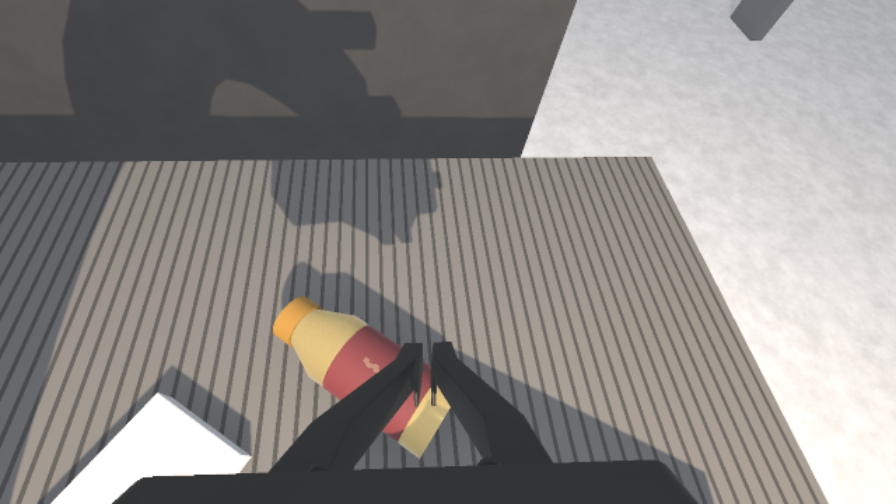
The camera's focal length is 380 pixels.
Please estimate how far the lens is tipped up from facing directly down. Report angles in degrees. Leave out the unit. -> 31
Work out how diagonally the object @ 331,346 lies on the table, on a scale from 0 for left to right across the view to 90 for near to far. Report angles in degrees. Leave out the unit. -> 32
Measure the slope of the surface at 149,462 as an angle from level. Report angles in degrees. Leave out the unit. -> 0
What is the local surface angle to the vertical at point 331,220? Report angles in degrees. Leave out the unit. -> 90
